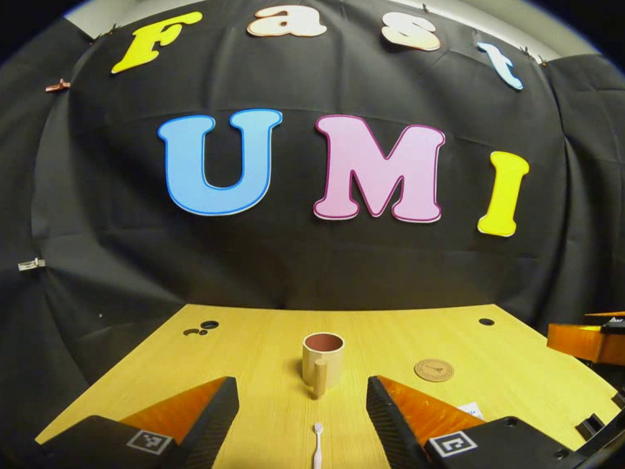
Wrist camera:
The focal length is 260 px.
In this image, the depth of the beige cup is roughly 39.3 centimeters.
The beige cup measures 7.1 centimeters across.
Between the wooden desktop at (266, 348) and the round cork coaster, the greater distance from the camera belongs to the wooden desktop.
